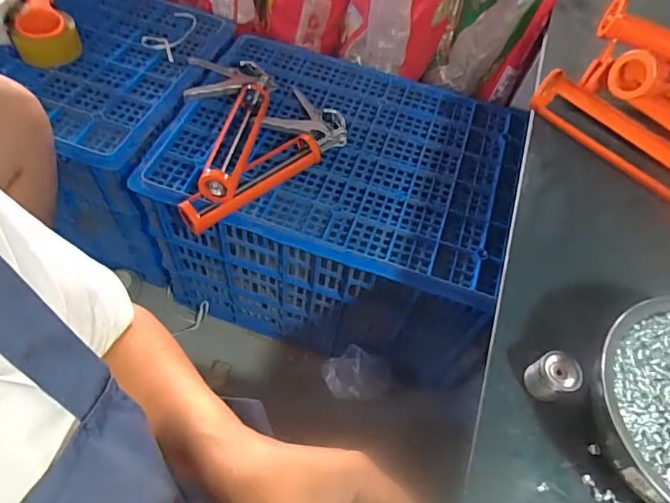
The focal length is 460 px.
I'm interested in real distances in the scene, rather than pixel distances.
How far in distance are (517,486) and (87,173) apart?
0.786 metres

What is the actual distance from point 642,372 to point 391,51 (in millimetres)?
766

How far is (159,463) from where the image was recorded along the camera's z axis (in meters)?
0.270

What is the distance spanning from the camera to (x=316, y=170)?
803 millimetres

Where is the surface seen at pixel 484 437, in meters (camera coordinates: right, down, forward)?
(0.128, 0.160, 0.387)

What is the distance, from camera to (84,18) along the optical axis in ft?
3.214

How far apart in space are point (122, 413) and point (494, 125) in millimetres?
832

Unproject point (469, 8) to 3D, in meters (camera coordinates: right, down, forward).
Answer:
(0.281, -0.506, 1.004)

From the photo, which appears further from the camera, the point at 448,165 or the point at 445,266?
the point at 448,165

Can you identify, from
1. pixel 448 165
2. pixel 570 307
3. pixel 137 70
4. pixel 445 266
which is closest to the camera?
pixel 570 307

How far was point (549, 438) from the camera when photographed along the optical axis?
38.8 cm

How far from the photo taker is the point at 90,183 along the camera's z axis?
0.817 m

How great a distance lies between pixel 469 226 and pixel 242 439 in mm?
576

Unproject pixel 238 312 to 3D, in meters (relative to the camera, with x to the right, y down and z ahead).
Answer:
(-0.213, 0.136, 0.997)

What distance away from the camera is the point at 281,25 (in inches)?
41.74

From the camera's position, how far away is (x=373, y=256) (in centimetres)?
70.7

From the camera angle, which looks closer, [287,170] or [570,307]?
[570,307]

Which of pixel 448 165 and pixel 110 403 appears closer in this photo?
pixel 110 403

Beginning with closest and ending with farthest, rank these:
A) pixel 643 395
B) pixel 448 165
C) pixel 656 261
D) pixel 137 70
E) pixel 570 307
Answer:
pixel 643 395 < pixel 570 307 < pixel 656 261 < pixel 448 165 < pixel 137 70

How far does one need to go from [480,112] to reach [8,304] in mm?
872

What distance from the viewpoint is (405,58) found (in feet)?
3.263

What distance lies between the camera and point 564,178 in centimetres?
56.4

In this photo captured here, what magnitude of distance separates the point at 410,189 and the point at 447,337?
0.258 m
